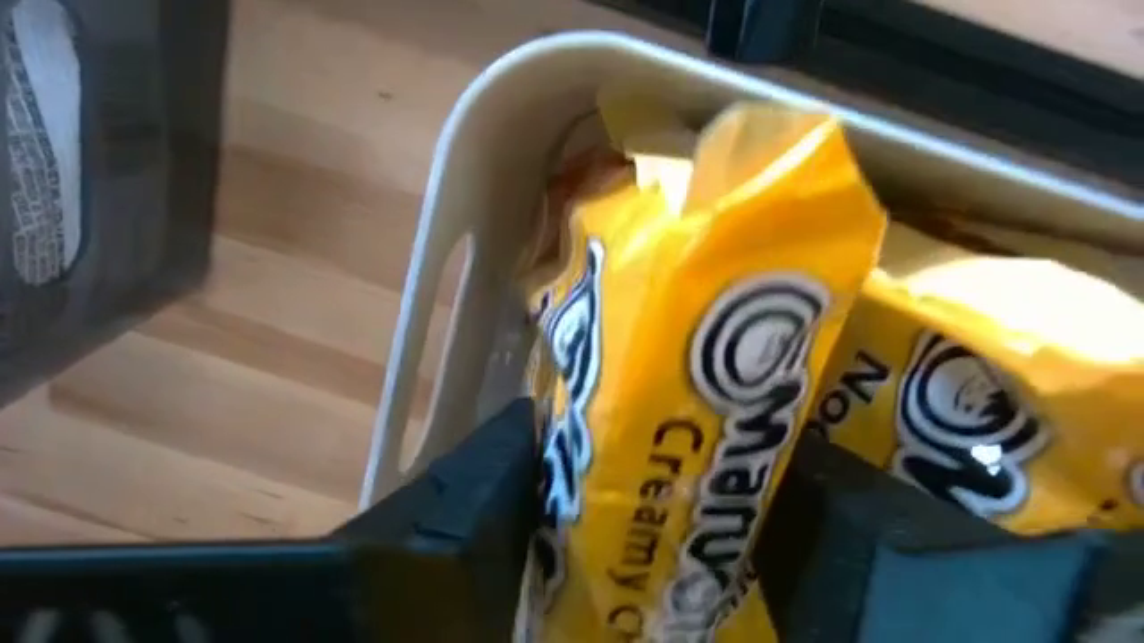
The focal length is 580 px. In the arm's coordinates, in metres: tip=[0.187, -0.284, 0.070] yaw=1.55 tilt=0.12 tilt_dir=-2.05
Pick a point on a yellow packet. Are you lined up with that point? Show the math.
Yellow packet: at (715, 449)
Spot straight below the gripper: (639, 422)
Error right in the image ~ 0.009 m
Error up in the image ~ 0.016 m (measured in the arm's xy plane; from this camera angle, the point appears below the landing spot)
Image right, in the arm's axes = (cos(yaw), sin(yaw)) = (cos(1.55), sin(1.55)) = (0.021, 1.000)
Image up, in the arm's axes = (-sin(yaw), cos(yaw)) = (-1.000, 0.021)
Move = error right * image right + error up * image up = 0.009 * (0.021, 1.000) + 0.016 * (-1.000, 0.021) = (-0.016, 0.009) m
New position = tip + move = (0.187, -0.284) + (-0.016, 0.009) = (0.171, -0.275) m
Distance to move = sqrt((-0.016)**2 + 0.009**2) = 0.018 m
Lined up (within 0.02 m)? 0.018 < 0.02, so yes
